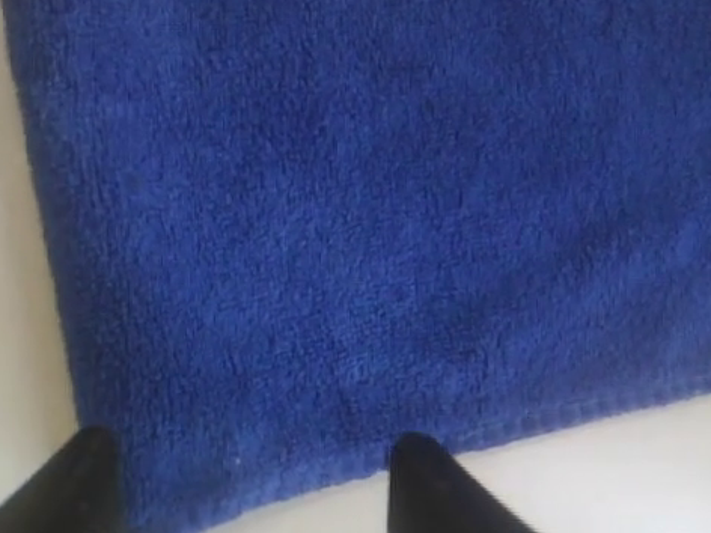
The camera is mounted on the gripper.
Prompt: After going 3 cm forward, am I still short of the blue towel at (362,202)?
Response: yes

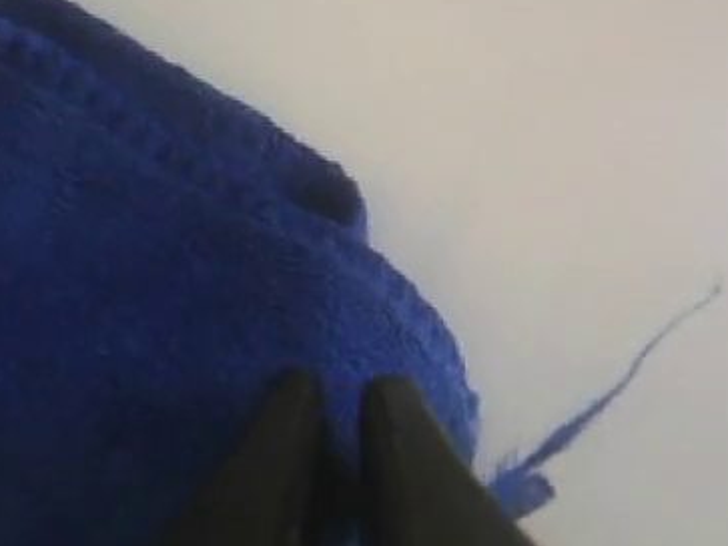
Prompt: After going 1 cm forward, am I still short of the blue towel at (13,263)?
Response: yes

